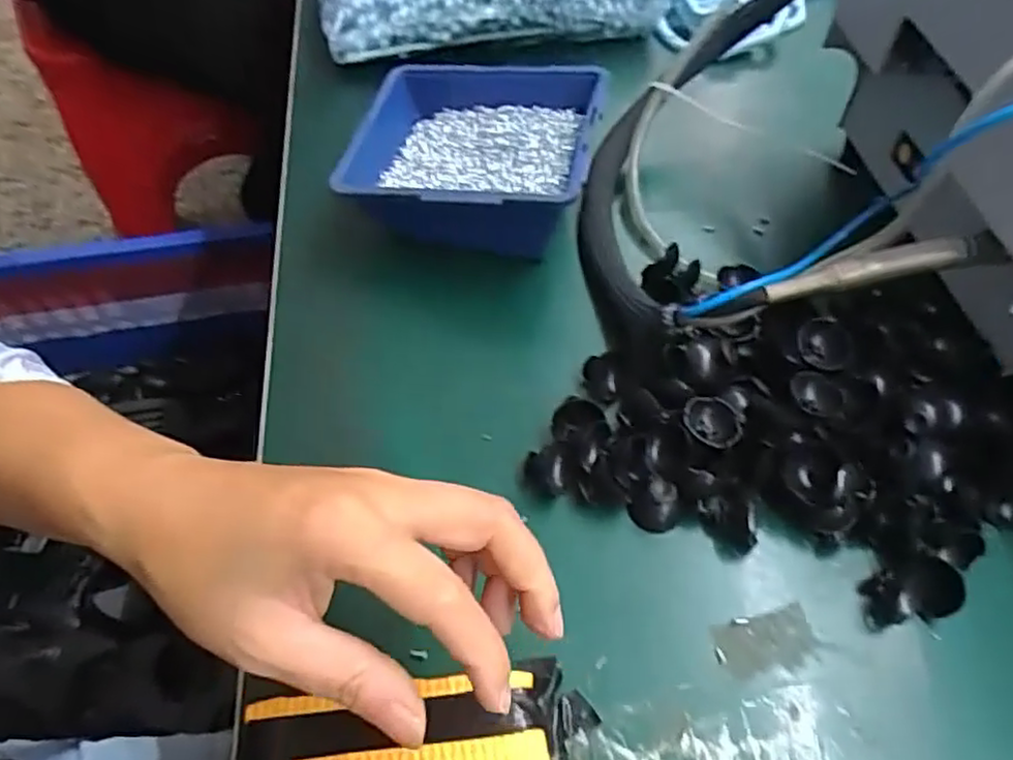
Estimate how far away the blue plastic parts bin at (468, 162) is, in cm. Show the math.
Edges: (334, 169), (588, 169)
Physical span ≈ 15.2 cm
Apparent span = 588 - 334 = 254 px
Focal length ≈ 700 px
Depth = focal length × physical span / apparent span = 700 × 15.2 / 254 = 41.9 cm
